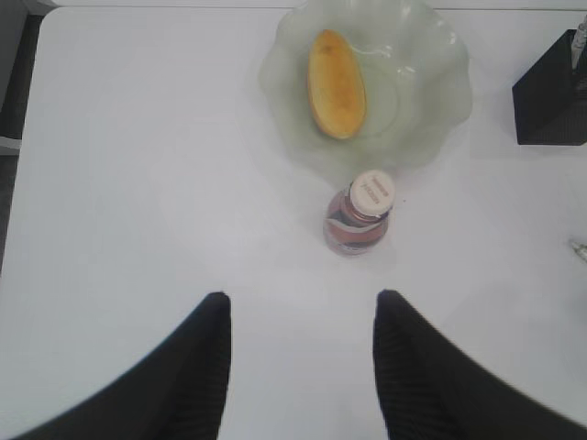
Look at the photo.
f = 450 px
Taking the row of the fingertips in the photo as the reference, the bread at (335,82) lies above it.
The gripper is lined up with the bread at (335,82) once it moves 36 mm right and 25 mm up.
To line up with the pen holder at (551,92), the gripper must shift right.
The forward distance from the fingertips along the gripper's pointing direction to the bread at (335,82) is 367 mm.
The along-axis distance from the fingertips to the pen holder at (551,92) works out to 349 mm.
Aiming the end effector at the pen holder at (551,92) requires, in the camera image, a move up.
